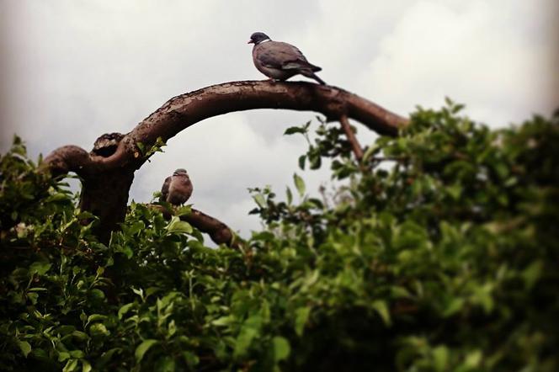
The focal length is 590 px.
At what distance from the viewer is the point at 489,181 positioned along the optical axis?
2055 millimetres

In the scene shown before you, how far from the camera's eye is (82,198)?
4328mm

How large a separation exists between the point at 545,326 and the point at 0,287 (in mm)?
3477

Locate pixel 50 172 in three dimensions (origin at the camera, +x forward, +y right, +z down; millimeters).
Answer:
(3523, -1360, -78)

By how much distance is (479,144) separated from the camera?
218cm

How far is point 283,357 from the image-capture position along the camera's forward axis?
2.24 metres

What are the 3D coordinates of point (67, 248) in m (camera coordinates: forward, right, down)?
(4.05, -1.45, 0.43)

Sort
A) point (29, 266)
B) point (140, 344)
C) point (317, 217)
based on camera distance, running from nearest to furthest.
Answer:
point (317, 217) → point (140, 344) → point (29, 266)

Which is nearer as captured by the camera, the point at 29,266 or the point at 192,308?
the point at 192,308

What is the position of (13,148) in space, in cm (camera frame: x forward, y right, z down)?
(312, -141, -20)

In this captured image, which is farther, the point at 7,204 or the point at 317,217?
the point at 7,204

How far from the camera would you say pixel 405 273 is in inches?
80.4

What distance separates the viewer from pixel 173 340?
292 cm

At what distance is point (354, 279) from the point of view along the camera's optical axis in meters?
2.13

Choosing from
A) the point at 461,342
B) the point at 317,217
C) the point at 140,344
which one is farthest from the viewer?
the point at 140,344

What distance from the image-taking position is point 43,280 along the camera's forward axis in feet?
14.5

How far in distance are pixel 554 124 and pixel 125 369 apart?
105 inches

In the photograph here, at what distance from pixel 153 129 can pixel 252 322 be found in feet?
7.12

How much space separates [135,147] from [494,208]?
2.83 meters

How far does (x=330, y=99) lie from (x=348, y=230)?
96 cm

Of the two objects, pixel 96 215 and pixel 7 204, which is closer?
pixel 7 204

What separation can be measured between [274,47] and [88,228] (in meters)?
1.85

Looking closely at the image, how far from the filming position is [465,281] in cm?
184
